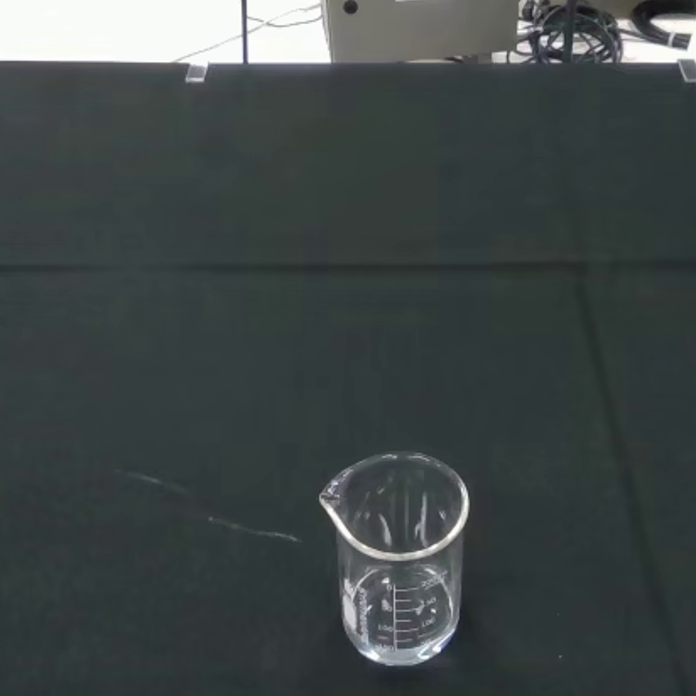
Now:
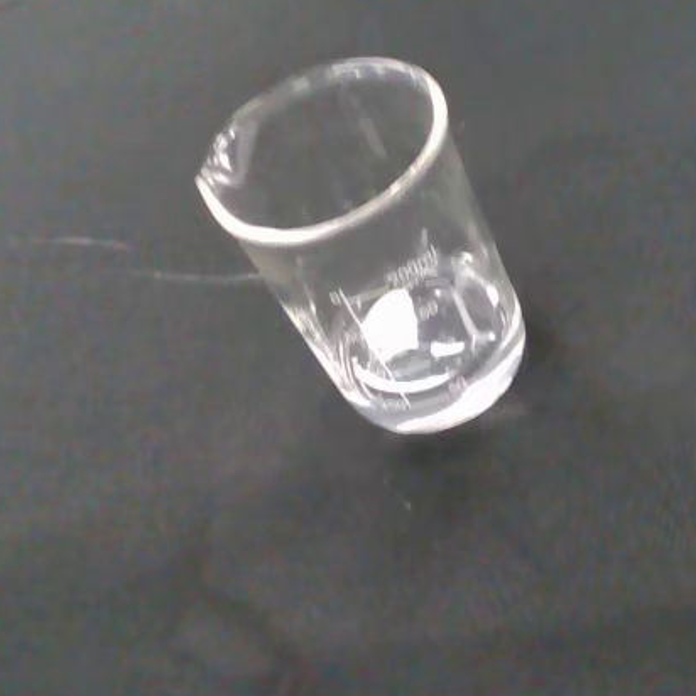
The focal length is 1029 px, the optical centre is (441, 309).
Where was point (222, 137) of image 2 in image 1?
[340, 476]
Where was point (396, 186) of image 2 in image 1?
[437, 544]
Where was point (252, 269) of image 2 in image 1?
[280, 530]
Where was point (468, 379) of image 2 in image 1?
[430, 639]
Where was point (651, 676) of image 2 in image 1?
out of view
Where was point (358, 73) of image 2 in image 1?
[426, 462]
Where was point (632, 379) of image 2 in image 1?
[517, 655]
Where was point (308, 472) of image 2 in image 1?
[318, 677]
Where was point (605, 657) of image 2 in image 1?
out of view
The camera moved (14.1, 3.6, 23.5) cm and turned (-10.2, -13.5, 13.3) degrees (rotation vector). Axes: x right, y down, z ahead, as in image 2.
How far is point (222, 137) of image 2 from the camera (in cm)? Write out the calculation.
In image 1: (340, 476)
Lens distortion: small
With the camera's turn undone = (340, 476) rotated by (10.2, 13.5, -13.3) degrees = (602, 283)
Parallax in x = 602 - 222 = 380 px
Pixels from centre = 602 - 441 = 161 px
Depth = (focal length * move right - pixels from centre * move ahead) / parallax = (1029 * 14.1 - 161 * 23.5) / 380 = (14508.9 - 3783.5) / 380 = 10725.4 / 380 = 28.2 cm
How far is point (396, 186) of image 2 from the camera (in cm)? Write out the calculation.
In image 1: (437, 544)
Lens distortion: small
With the camera's turn undone = (437, 544) rotated by (10.2, 13.5, -13.3) degrees = (713, 328)
Parallax in x = 713 - 396 = 317 px
Pixels from centre = 713 - 441 = 272 px
Depth = (focal length * move right - pixels from centre * move ahead) / parallax = (1029 * 14.1 - 272 * 23.5) / 317 = (14508.9 - 6392) / 317 = 8116.9 / 317 = 25.6 cm
